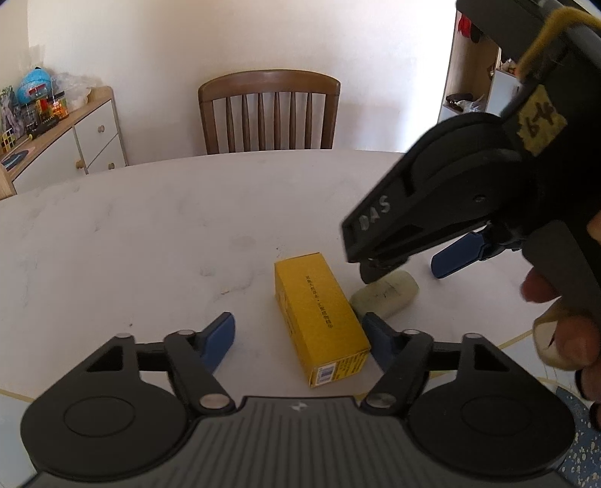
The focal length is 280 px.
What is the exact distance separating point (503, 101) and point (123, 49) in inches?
98.87

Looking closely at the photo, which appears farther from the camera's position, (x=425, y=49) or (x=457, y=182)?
(x=425, y=49)

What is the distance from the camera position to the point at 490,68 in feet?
5.43

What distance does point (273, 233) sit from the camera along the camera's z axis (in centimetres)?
23.7

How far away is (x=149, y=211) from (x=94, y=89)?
845mm

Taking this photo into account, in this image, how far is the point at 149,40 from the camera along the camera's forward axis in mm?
649

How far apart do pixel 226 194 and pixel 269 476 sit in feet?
0.88

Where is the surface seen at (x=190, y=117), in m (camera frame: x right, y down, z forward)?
(-0.388, -0.449, 0.879)

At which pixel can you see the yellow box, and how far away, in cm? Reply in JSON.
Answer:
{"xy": [320, 315], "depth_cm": 14.2}

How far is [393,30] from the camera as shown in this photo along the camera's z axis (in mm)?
780

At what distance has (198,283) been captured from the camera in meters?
0.19

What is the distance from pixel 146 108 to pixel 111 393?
1037 mm

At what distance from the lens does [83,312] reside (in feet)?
0.54

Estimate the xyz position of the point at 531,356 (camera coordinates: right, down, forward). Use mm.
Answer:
(177, 84, 149)

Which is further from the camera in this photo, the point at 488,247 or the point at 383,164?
the point at 383,164

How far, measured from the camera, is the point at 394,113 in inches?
40.40

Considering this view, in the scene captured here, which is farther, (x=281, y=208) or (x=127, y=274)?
(x=281, y=208)

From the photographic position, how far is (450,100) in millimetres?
2338
